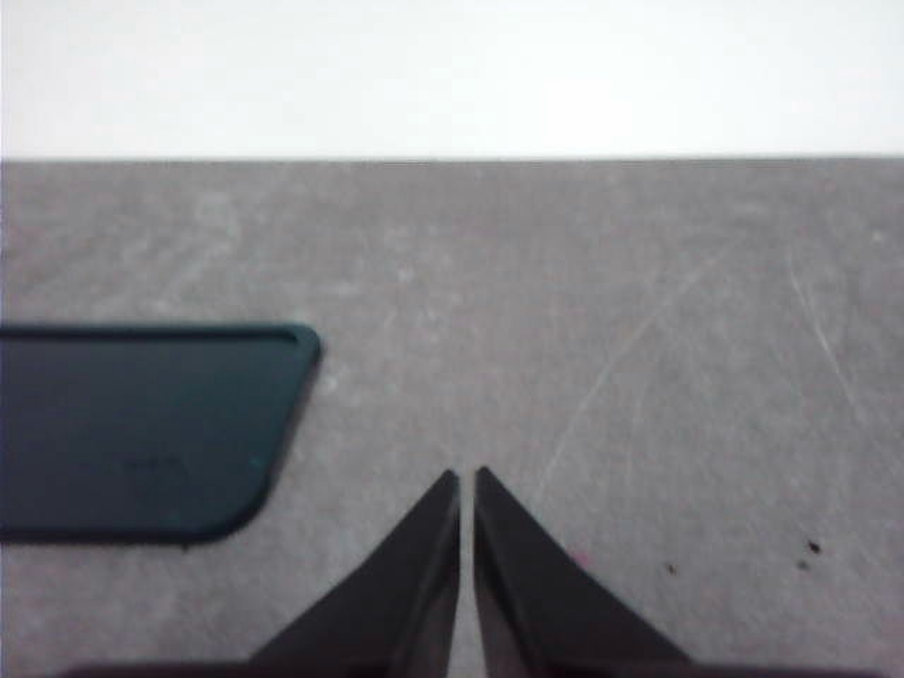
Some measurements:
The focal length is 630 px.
Prompt: How long is a straight line from the fingertips to the dark flat tray at 134,430?
Response: about 25.5 cm

